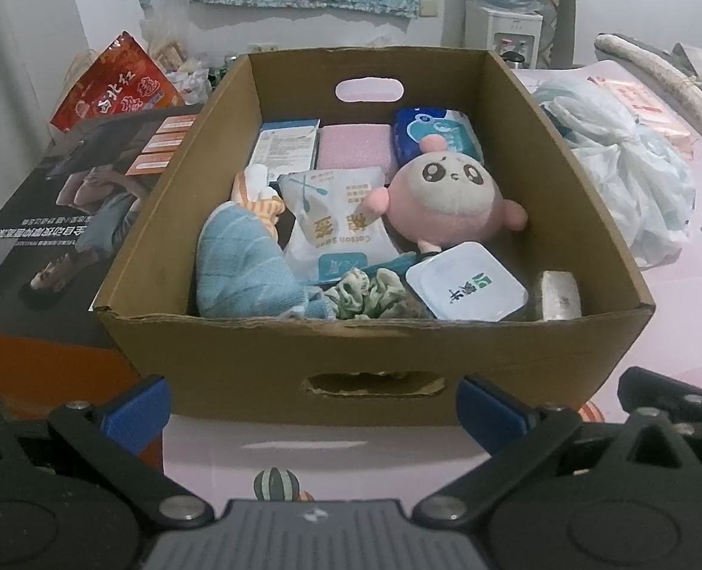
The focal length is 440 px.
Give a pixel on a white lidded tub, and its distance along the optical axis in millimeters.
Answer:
[466,279], 284 millimeters

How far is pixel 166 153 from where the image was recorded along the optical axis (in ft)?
2.10

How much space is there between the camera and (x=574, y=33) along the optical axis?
1.64 m

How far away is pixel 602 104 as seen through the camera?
369 mm

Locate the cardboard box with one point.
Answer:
(369, 345)

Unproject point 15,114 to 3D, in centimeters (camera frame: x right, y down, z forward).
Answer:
(-117.7, -61.2, 117.3)

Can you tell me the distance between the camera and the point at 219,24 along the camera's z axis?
1660mm

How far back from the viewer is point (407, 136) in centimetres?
43.4

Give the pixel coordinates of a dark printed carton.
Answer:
[67,215]

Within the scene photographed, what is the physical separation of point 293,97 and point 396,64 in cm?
13.0

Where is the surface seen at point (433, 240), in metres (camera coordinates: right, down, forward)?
(0.066, -0.035, 0.352)

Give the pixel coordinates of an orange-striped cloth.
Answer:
(256, 198)

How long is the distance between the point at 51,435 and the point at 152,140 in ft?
2.33

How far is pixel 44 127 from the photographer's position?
129.5 cm

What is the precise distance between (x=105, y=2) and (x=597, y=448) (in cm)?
183.6

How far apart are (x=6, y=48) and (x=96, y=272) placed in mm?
1319

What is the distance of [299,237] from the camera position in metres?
0.37

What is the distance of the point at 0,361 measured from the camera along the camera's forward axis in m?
0.44

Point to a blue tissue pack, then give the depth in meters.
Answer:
(434, 125), 0.445 meters

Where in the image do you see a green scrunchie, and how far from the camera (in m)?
(369, 292), 0.321 m

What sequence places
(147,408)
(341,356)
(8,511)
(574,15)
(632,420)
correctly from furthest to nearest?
(574,15)
(341,356)
(147,408)
(632,420)
(8,511)

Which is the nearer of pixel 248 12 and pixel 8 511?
pixel 8 511
